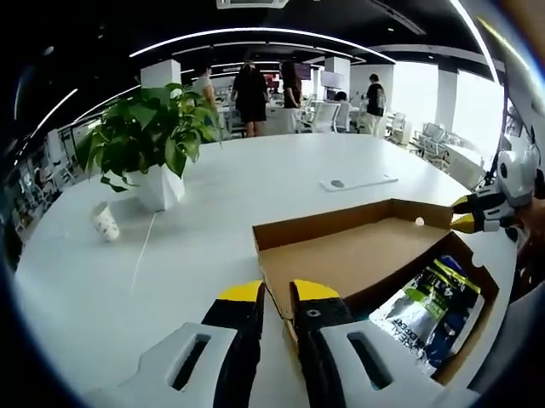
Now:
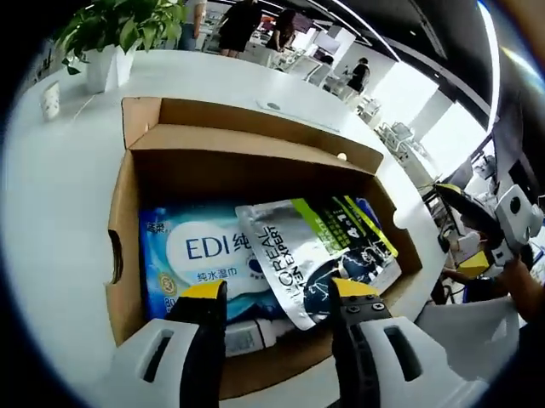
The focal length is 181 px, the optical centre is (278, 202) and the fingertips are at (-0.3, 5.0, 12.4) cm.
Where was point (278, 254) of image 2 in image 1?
[406, 336]
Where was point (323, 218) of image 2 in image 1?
[427, 294]
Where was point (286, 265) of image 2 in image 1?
[412, 341]
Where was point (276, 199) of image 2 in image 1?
[391, 294]
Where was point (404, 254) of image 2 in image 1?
[484, 286]
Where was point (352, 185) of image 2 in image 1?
[438, 251]
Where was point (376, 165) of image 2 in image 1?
[449, 220]
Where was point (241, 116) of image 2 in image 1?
[325, 219]
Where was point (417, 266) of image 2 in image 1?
[495, 290]
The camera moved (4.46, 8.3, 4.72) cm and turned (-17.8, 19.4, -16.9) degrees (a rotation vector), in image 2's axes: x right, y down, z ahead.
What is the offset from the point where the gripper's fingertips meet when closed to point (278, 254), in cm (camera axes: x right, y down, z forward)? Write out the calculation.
Match in image 1: (406, 336)
Lens distortion: too large to triangulate
Depth by eye ≈ 14.3 cm
Right of the camera ≈ -0.1 cm
Down from the camera ≈ 4.3 cm
Offset = (right, down, depth) − fingertips = (-0.1, 4.3, 14.3) − (-0.3, 5.0, 12.4) = (0.2, -0.7, 1.9) cm
Between the fingers? no
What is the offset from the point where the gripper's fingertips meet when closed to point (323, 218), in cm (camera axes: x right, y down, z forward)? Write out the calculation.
Match in image 1: (427, 294)
Lens distortion: too large to triangulate
Depth by eye ≈ 18.6 cm
Right of the camera ≈ 4.7 cm
Down from the camera ≈ 1.8 cm
Offset = (right, down, depth) − fingertips = (4.7, 1.8, 18.6) − (-0.3, 5.0, 12.4) = (5.0, -3.2, 6.2) cm
Between the fingers? no
